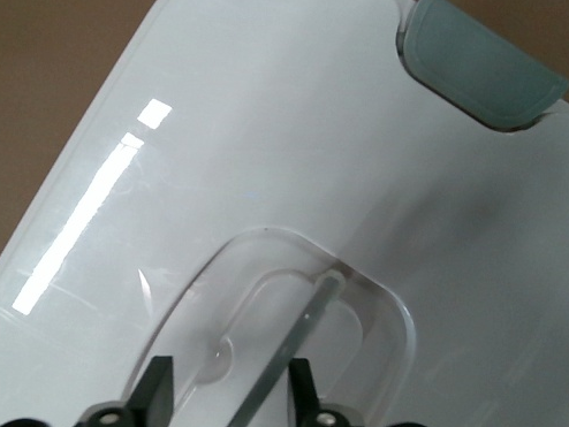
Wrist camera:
Question: Depth reading at the point at <288, 252>? Roughly is fine. Say it as you would aloud.
Answer: nineteen centimetres

Question: Is the point at <166, 65> at less than 30 centimetres from the camera? Write 1 for yes and 0 for no.
Answer: 1

Question: I need the actual distance from the point at <103, 161> to the point at <490, 188>, not the on-screen one. Roughly is fine. Say it as you would aloud.
Answer: seventeen centimetres

Question: How far is the point at <183, 225> located from the point at <166, 65>? Roughly is fine. Say it as you would aloud.
Answer: seven centimetres

Question: Where along the depth axis is the point at <490, 188>, counting from the camera? Roughly is fine. Say it as you would aloud.
Answer: twenty centimetres

Question: distance camera the point at <267, 300>
Roughly is fine. Say it as you would aloud.
Answer: twenty centimetres

Question: i need the depth for the point at <103, 161>
Roughly is fine. Say it as you would aloud.
Answer: eighteen centimetres

Question: Along the viewing direction, how far away is the point at <183, 225>? Roughly is fine. Say it as you would aloud.
Answer: eighteen centimetres

